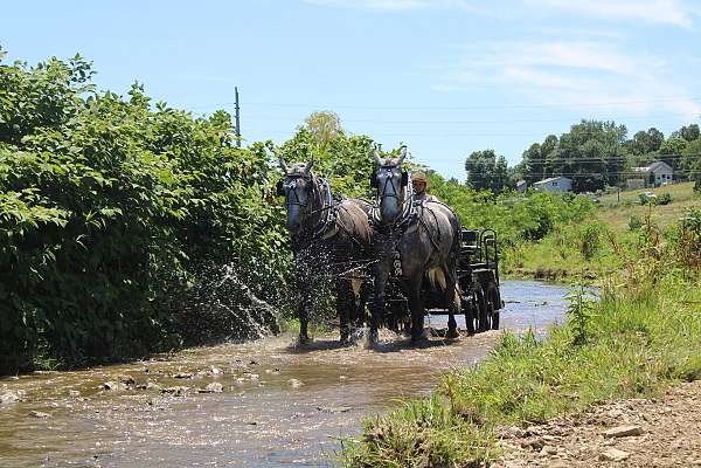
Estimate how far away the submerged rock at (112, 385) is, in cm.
1069.5
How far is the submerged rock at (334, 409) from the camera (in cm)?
918.0
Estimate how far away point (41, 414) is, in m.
9.062
